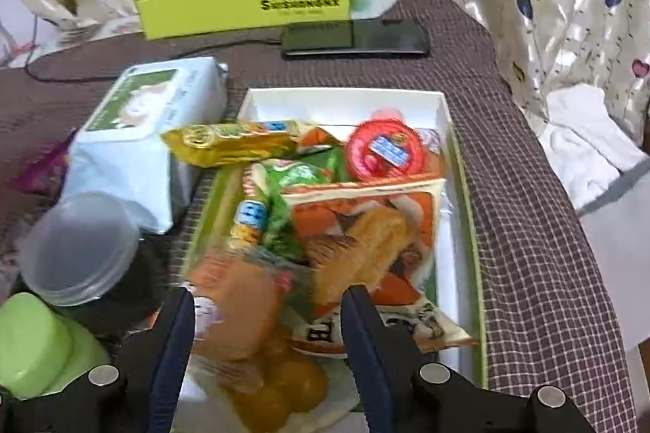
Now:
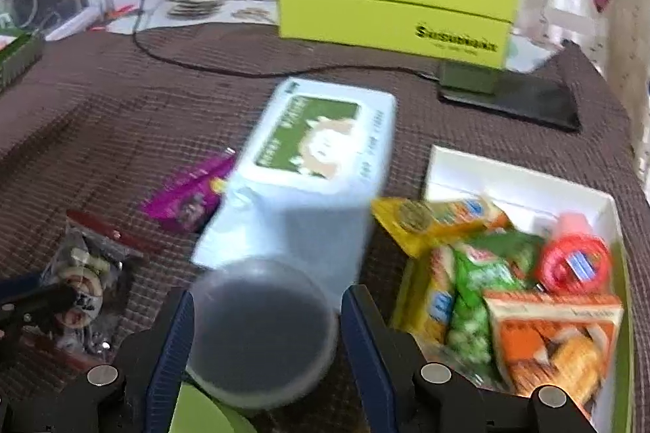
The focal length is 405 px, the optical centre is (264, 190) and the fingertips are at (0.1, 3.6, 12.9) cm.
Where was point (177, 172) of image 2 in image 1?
[39, 155]
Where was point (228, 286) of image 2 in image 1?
[52, 218]
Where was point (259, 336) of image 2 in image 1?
[74, 248]
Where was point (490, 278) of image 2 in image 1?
[292, 179]
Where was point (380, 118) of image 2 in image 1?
[194, 76]
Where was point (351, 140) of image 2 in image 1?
[163, 96]
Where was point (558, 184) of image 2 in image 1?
[378, 93]
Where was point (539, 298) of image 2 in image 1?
[341, 185]
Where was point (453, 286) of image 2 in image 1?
[266, 197]
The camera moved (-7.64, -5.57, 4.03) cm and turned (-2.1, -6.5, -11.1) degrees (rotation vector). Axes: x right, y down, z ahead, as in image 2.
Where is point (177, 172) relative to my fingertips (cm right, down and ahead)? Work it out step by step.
In image 1: (39, 155)
Lens distortion: too large to triangulate
Estimated depth: about 32.1 cm
Right of the camera = (x - centre x) * depth / focal length = (177 - 264) * 32.1 / 405 = -6.9 cm
Down from the camera = (y - centre y) * depth / focal length = (172 - 190) * 32.1 / 405 = -1.4 cm
Offset = (right, down, depth) - fingertips = (-6.9, -1.4, 32.1) - (0.1, 3.6, 12.9) = (-7.0, -5.0, 19.2) cm
Between the fingers? no
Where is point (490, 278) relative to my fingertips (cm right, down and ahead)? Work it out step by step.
In image 1: (292, 179)
Lens distortion: too large to triangulate
Estimated depth: about 18.7 cm
Right of the camera: about 12.0 cm
Down from the camera: about 4.7 cm
Offset = (right, down, depth) - fingertips = (12.0, 4.7, 18.7) - (0.1, 3.6, 12.9) = (11.9, 1.1, 5.8) cm
Between the fingers? no
